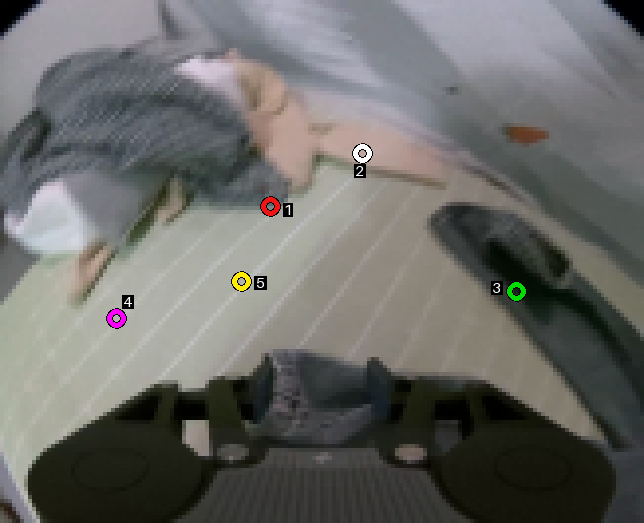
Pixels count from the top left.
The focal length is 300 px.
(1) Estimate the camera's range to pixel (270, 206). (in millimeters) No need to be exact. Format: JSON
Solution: {"answer_mm": 320}
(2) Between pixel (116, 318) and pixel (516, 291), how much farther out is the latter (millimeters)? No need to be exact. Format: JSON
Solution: {"answer_mm": 37}
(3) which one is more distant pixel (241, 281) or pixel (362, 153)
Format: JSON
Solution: {"answer": "pixel (362, 153)"}
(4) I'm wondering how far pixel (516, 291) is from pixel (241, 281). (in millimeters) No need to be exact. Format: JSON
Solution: {"answer_mm": 281}
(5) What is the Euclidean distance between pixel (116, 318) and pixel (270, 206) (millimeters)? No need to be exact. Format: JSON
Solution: {"answer_mm": 199}
